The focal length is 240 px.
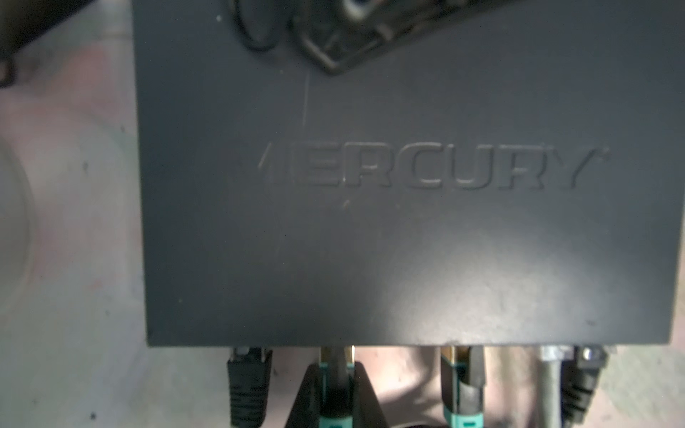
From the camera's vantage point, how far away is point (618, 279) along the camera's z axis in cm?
7.2

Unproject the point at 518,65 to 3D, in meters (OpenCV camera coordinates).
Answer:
(0.049, -0.041, 0.064)

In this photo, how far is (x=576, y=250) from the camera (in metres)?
0.072

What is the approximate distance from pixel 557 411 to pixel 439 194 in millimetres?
100

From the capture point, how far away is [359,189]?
68 mm

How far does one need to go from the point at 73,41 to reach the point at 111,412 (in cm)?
13.2

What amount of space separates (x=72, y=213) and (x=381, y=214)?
11.4 cm

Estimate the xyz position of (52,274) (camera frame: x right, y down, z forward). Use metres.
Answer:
(-0.108, 0.015, 0.092)

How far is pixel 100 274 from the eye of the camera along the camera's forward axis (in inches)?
3.64

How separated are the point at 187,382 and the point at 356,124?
11.1 cm

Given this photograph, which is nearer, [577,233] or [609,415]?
[577,233]

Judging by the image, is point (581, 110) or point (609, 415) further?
point (609, 415)

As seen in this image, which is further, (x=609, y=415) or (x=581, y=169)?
(x=609, y=415)

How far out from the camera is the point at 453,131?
6.7 cm

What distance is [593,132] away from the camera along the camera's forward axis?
0.214 ft

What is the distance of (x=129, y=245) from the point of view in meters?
0.092

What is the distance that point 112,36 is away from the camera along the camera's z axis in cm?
8.5

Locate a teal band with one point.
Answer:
[335, 422]
